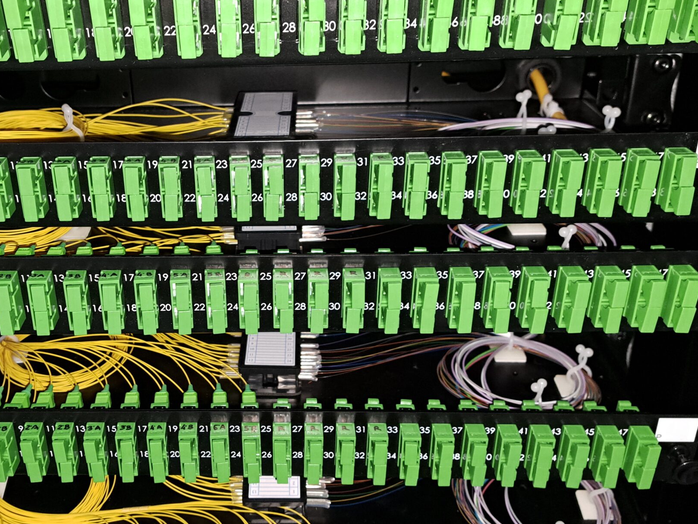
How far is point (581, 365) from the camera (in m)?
0.455
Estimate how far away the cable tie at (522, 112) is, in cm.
45.0
